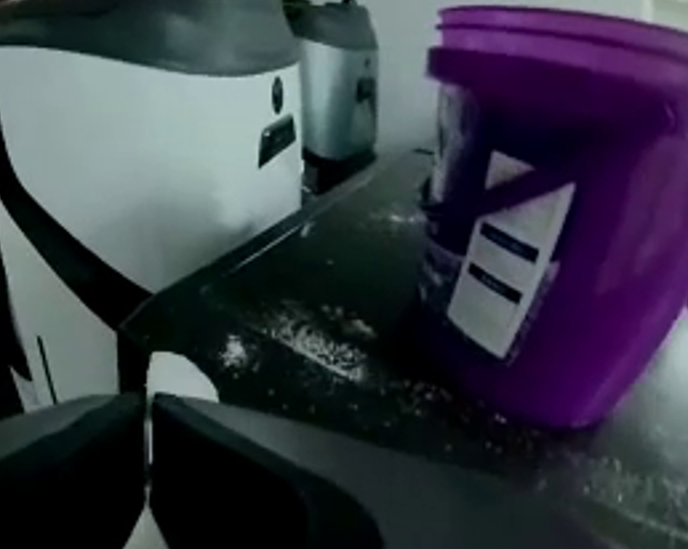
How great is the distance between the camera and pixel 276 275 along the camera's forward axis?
0.874 feet

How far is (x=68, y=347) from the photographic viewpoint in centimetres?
46.3

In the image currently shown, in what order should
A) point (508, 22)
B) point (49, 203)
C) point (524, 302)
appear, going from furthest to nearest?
point (49, 203)
point (524, 302)
point (508, 22)

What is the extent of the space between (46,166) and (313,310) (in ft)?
1.159

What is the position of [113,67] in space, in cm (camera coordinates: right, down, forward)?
(-20.8, -20.0, 30.8)

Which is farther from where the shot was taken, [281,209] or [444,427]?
[281,209]

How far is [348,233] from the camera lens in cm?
33.6

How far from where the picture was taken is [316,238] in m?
0.319

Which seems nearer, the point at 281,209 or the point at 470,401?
the point at 470,401

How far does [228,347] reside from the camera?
0.663ft

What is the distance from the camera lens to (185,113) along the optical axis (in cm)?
36.5

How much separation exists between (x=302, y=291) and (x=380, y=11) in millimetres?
1389

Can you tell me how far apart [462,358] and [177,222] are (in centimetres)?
32.6

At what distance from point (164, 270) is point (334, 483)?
0.411 meters

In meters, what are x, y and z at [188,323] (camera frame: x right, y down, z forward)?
(-0.082, 0.029, 0.210)

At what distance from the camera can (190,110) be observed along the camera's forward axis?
368 mm

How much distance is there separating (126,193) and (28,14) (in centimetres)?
24.8

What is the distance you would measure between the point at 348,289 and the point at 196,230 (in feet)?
0.782

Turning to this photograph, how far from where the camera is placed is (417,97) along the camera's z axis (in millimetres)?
1418

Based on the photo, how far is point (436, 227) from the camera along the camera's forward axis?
213mm

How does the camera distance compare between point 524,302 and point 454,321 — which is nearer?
point 524,302

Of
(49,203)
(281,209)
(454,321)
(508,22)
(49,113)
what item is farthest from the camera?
(281,209)

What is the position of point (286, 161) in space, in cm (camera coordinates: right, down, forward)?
(-7.9, -17.0, 60.1)
